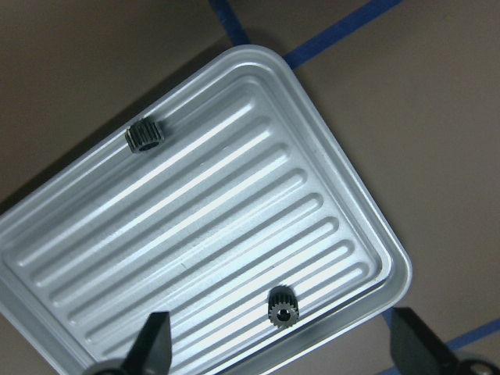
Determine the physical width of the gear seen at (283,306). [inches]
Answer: Just about 0.8 in.
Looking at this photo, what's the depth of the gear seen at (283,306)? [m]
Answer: Approximately 0.250 m.
